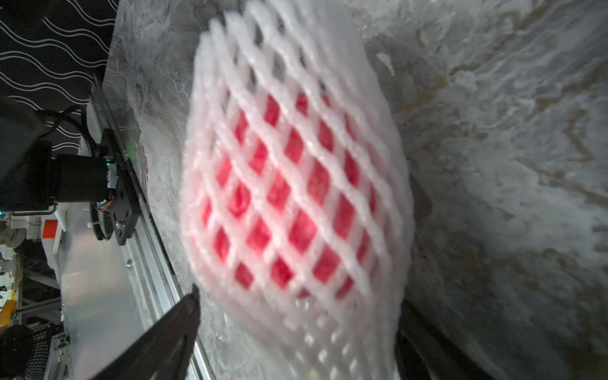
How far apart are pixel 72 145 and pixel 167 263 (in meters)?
0.511

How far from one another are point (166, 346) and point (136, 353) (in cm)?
1.0

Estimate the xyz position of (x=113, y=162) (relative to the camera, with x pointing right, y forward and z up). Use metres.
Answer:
(-0.269, 0.315, 0.032)

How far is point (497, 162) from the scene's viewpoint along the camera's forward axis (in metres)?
0.077

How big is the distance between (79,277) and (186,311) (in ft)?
1.913

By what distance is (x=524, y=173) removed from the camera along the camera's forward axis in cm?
7.3

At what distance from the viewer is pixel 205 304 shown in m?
0.183

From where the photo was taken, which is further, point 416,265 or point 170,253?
point 170,253

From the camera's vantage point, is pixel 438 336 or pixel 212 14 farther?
pixel 212 14

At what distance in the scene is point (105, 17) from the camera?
16.72 inches

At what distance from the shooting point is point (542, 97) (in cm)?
7.2

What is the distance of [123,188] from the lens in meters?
0.289

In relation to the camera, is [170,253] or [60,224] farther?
[60,224]

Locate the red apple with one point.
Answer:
(283, 198)

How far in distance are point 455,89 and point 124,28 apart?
48.4 centimetres

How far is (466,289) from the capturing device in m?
0.081

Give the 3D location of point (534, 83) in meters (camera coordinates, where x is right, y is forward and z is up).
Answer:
(0.082, 0.073, 0.033)

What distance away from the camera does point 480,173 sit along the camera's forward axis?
0.263ft
